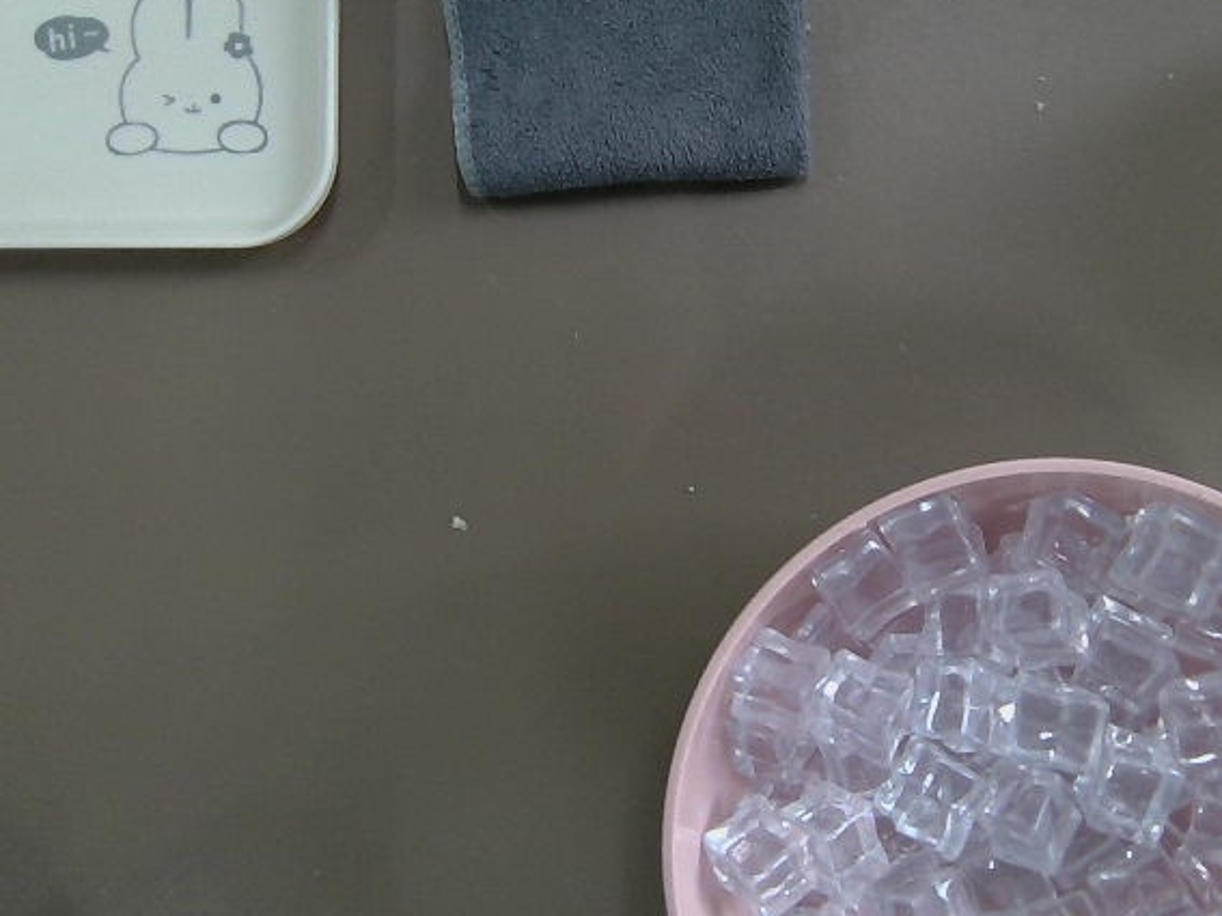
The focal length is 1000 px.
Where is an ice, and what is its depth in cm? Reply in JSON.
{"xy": [1128, 787], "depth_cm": 28.2}
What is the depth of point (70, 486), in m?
0.365
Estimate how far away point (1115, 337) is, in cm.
34.8
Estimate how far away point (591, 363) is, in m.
0.357
